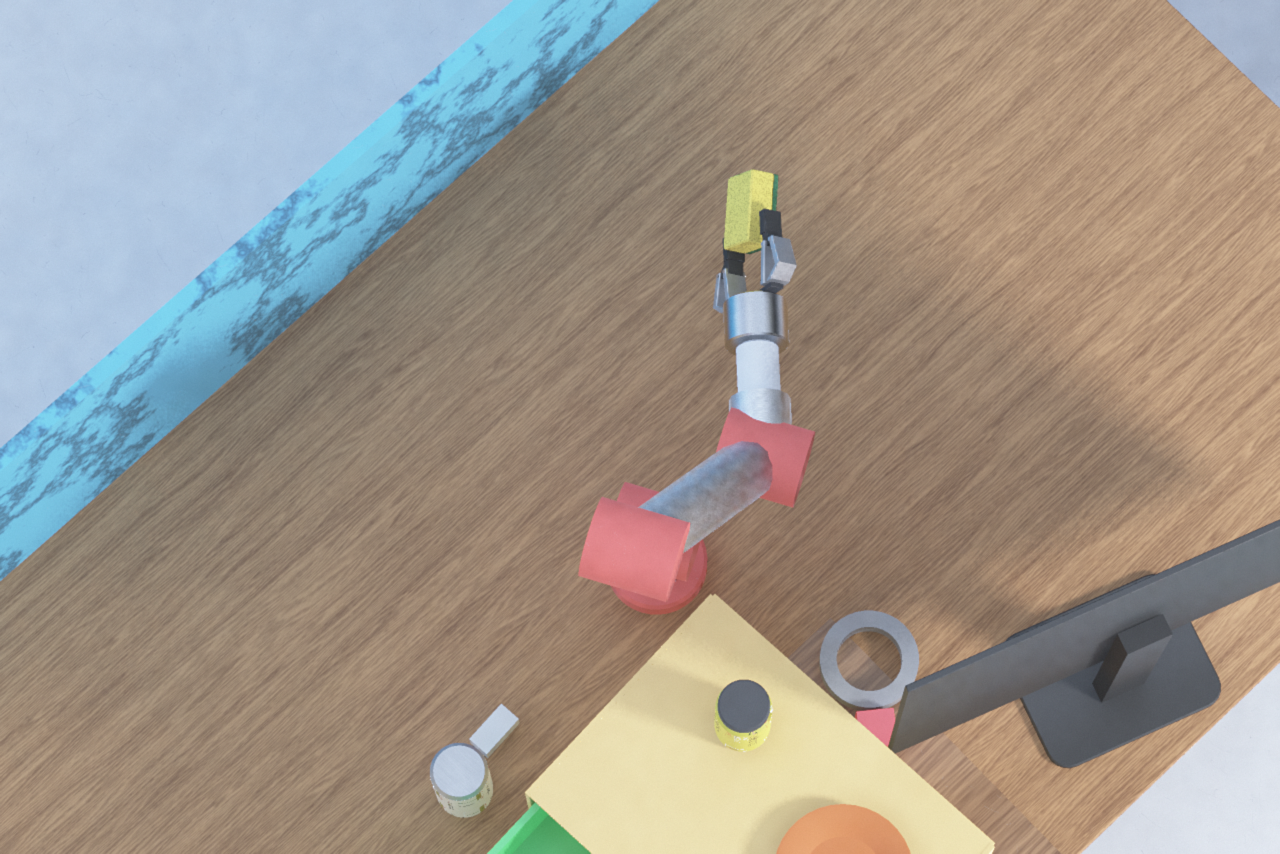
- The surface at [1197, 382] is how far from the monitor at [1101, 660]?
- The distance from the monitor at [1101, 660] to the surface at [1197, 382] is 0.41 m.
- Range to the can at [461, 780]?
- The distance between the lens and the can at [461, 780] is 4.32 m.
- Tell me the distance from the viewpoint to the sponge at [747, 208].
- In camera coordinates, the sponge at [747, 208] has a depth of 4.41 m.
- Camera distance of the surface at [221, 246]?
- The surface at [221, 246] appears at a camera distance of 5.34 m.
